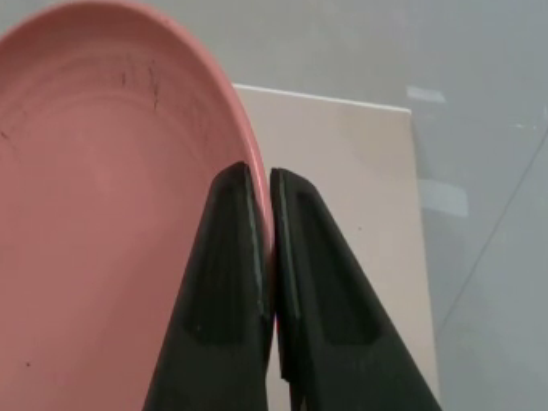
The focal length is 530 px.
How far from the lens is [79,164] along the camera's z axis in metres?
0.179

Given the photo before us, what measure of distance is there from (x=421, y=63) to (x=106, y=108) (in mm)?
526

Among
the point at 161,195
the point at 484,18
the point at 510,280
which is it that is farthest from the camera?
the point at 510,280

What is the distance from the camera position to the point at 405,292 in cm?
49.6

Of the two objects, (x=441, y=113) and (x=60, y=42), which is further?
(x=441, y=113)

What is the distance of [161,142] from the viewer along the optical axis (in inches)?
6.38

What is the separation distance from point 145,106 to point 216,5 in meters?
0.485

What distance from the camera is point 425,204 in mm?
762

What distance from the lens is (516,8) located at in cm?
57.9

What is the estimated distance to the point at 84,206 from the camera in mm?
177

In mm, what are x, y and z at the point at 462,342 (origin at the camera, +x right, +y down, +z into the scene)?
(329, 243, 968)

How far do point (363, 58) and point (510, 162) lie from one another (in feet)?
0.800

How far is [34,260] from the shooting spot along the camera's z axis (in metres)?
0.184

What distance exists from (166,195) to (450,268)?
30.05 inches

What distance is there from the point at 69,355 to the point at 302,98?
552 mm

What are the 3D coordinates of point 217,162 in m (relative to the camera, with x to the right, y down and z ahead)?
(-0.016, -0.012, 0.145)

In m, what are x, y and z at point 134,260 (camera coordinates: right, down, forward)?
(-0.044, 0.017, 0.163)

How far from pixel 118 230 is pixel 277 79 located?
1.721 ft

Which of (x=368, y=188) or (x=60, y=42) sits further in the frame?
(x=368, y=188)

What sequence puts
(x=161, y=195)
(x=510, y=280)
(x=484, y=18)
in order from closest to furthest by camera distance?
(x=161, y=195) < (x=484, y=18) < (x=510, y=280)

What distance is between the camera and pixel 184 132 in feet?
0.513

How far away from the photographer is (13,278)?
0.614 ft

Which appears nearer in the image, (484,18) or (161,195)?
(161,195)
